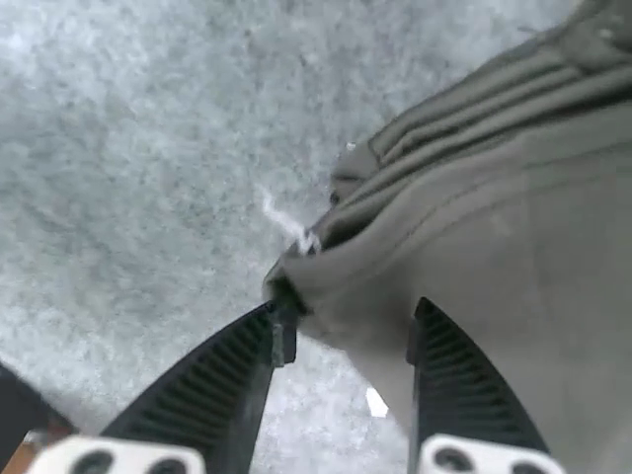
### Relative to the surface at [118, 112], how far back does the surface at [615, 316] sit? Roughly is fine.
0.02m

### is the surface at [285, 434] more distant from the lens than the surface at [399, 252]
A. No
B. Yes
B.

### Could you work out the distance between the surface at [399, 252] and the olive shirt @ [494, 226]? Roughly is fine.
0.03m

### camera to the olive shirt @ [494, 226] distance pls
A. 0.14m
B. 0.91m
C. 0.49m
D. 0.26m
A.

### Report the depth value at the surface at [260, 332].
A. 0.11m
B. 0.22m
A.

### Please report the distance between the lens and the surface at [39, 306].
A. 0.18m
B. 0.04m
C. 0.09m
D. 0.37m
A.

